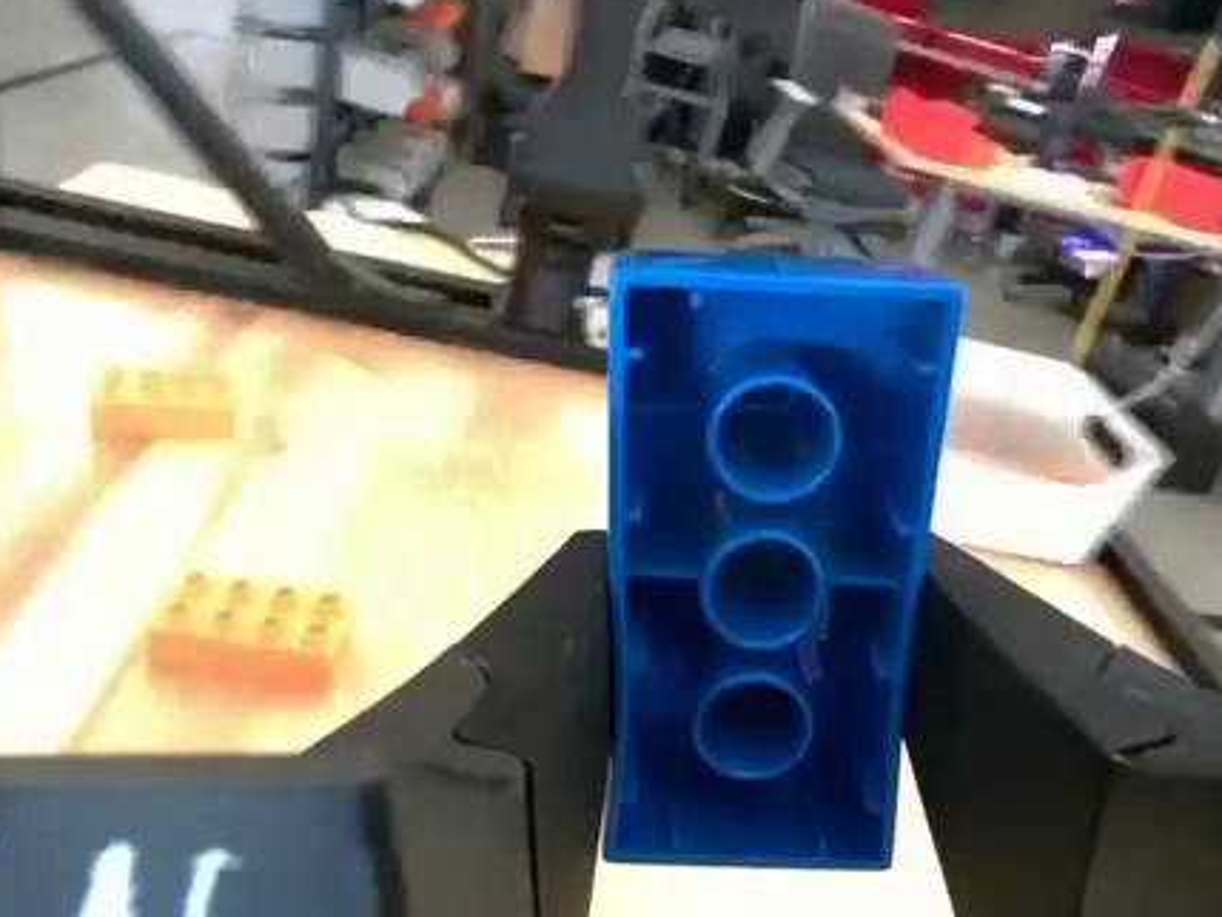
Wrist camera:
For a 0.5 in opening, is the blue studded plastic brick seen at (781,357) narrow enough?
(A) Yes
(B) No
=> B
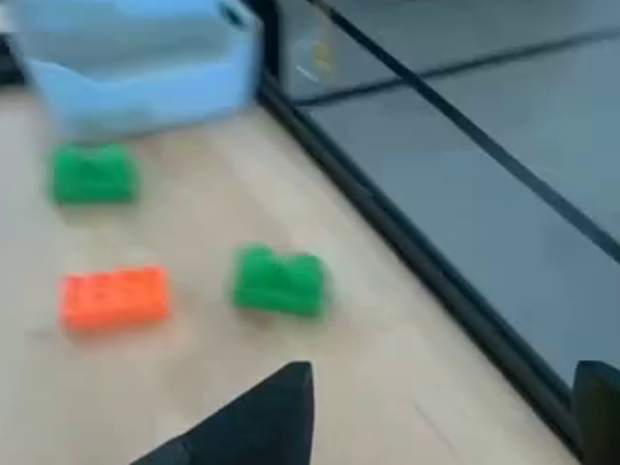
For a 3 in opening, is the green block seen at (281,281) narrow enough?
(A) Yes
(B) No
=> A
